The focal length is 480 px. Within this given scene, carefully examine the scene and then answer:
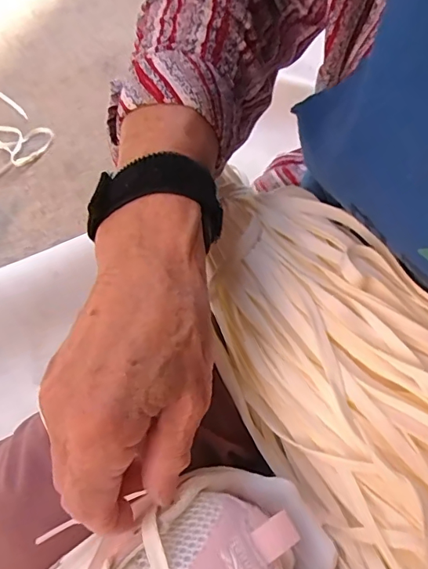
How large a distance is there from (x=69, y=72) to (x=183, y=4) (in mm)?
943

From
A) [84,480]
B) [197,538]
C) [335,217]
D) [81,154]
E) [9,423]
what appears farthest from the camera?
[81,154]

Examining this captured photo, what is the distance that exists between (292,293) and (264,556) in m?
0.14

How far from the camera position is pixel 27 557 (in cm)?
24.1

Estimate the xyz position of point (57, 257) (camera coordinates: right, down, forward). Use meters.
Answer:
(-0.236, -0.037, 0.728)

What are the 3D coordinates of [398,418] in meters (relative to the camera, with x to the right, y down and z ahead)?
(0.098, 0.072, 0.250)

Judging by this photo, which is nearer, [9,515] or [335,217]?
[9,515]

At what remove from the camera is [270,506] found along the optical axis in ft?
0.87

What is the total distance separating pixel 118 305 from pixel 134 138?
85mm

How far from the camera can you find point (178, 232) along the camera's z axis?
204 millimetres

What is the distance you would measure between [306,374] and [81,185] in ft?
2.30

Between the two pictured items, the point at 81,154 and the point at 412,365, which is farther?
the point at 81,154

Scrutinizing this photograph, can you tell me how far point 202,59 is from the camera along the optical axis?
0.24m

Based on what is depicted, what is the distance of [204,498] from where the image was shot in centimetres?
23.1

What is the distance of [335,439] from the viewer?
259mm

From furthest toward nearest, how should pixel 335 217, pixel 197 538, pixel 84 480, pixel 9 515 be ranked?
pixel 335 217, pixel 9 515, pixel 197 538, pixel 84 480

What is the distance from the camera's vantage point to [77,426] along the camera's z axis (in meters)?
0.18

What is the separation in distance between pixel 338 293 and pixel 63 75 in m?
1.01

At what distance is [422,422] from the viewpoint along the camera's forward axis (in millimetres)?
246

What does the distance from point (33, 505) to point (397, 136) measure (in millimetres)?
256

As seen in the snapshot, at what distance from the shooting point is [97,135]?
949mm

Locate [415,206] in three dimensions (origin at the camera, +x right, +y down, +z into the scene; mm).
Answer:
(94, -35, 225)

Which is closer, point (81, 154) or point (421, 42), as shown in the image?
point (421, 42)
